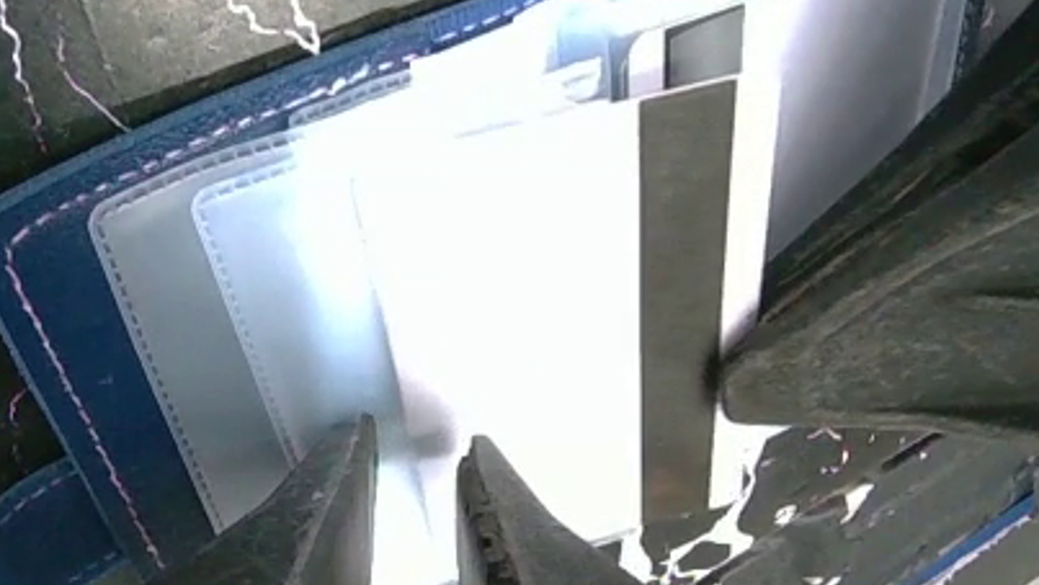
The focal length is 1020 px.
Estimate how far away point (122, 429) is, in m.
0.126
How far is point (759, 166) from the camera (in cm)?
13.9
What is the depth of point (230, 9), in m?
0.112
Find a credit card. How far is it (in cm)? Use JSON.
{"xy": [687, 287], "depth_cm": 14.4}
